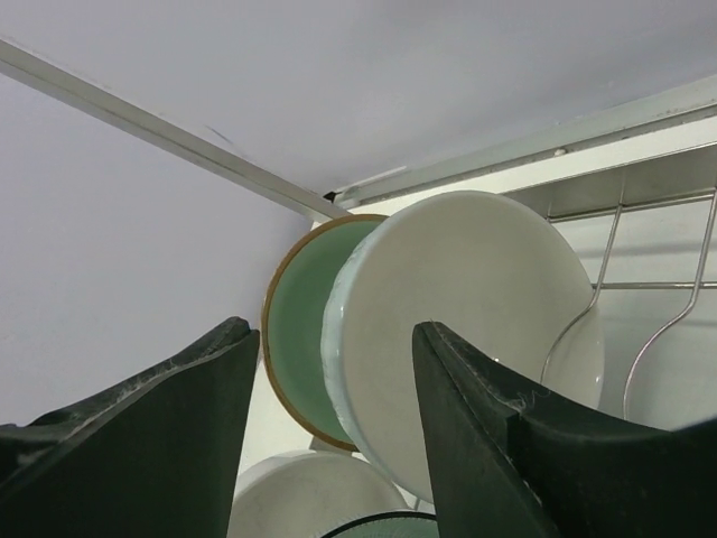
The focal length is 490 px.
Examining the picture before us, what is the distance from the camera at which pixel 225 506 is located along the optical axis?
0.115m

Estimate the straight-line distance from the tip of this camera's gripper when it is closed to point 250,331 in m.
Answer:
0.025

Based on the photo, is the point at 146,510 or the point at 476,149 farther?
the point at 476,149

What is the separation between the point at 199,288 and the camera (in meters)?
0.648

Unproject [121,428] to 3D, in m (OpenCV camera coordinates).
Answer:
(-0.032, 0.022, 0.065)

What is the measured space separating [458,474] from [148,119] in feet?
0.807

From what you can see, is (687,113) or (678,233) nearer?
(678,233)

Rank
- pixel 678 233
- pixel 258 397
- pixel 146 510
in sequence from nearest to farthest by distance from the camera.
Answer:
pixel 146 510
pixel 678 233
pixel 258 397

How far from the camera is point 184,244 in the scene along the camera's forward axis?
0.638 m

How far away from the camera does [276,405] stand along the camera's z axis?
54.7 cm

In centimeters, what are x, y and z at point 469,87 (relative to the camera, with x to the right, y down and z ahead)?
(8.5, -13.8, 37.3)

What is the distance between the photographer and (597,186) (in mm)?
214

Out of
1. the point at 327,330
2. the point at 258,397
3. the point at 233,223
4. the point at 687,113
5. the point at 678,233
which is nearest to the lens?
the point at 327,330

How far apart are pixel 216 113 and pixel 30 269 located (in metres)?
0.285

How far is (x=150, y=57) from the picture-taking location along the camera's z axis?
488 millimetres

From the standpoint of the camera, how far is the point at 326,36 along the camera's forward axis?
14.67 inches

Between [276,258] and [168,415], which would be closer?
[168,415]

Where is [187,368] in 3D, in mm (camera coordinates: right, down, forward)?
(-35, 20, 99)

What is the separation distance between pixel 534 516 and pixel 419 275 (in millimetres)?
127

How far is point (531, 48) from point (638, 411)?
8.79 inches

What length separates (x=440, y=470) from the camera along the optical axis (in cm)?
11.4

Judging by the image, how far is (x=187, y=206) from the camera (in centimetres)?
63.9

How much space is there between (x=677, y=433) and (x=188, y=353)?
0.312 ft

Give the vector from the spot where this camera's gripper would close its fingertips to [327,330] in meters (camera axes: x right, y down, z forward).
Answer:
(-0.003, 0.003, 0.021)

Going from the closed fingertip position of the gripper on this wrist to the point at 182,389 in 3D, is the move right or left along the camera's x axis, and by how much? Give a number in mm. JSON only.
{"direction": "left", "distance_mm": 24}

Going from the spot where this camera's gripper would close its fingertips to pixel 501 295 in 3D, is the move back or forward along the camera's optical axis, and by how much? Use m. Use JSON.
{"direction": "forward", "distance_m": 0.055}

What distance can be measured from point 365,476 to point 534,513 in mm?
191
